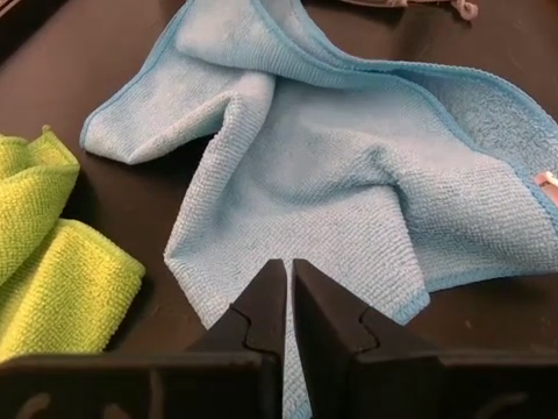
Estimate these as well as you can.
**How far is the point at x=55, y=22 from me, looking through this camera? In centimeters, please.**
33.7 cm

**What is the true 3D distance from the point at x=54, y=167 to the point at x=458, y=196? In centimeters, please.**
19.2 cm

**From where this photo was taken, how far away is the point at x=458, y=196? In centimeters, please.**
15.3 cm

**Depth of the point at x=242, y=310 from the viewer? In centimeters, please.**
7.3 cm

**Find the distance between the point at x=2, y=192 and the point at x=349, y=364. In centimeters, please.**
18.3 cm

